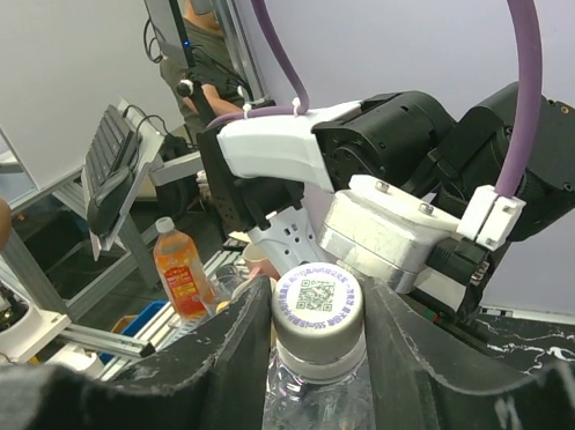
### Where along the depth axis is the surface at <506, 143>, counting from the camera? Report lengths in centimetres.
Around 20.7 centimetres.

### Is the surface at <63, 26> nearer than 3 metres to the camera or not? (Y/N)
Y.

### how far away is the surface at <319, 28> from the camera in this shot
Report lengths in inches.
Somewhere near 26.7 inches.

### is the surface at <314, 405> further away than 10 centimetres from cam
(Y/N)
Y.

